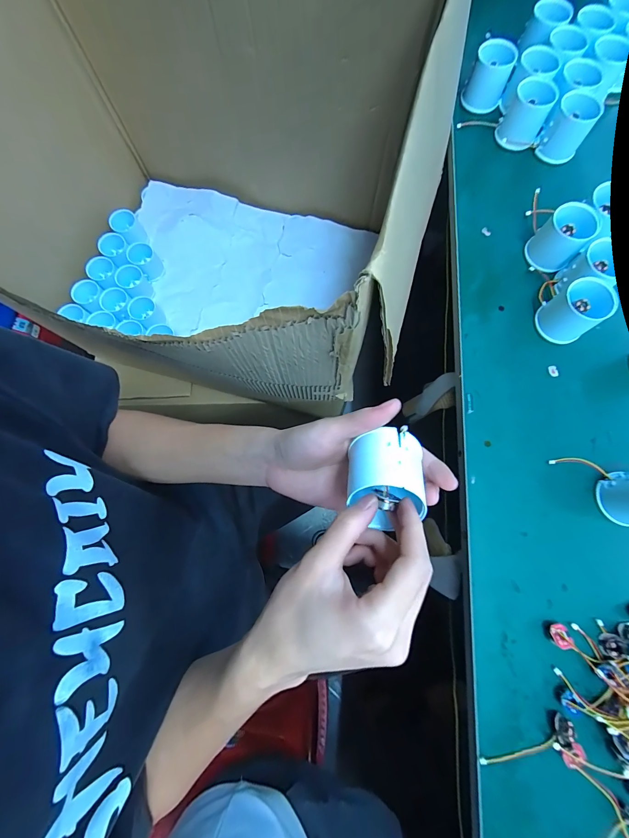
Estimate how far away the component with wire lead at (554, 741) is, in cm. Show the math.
Endpoints: (480, 757), (575, 741)
True size: about 8.9 cm
Size in pixels = sqrt((575 - 480)^2 + (757 - 741)^2) = 96 px
Focal length: about 310 px
Depth = focal length * true size / size in pixels = 310 * 8.9 / 96 = 28.7 cm
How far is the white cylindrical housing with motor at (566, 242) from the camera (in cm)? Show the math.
Endpoints: (530, 268), (593, 208)
True size: about 10.5 cm
Size in pixels = sqrt((593 - 530)^2 + (268 - 208)^2) = 87 px
Depth = focal length * true size / size in pixels = 310 * 10.5 / 87 = 37.4 cm
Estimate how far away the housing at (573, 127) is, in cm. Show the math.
Endpoints: (589, 93), (550, 165)
True size: about 10.9 cm
Size in pixels = sqrt((589 - 550)^2 + (165 - 93)^2) = 82 px
Depth = focal length * true size / size in pixels = 310 * 10.9 / 82 = 41.2 cm
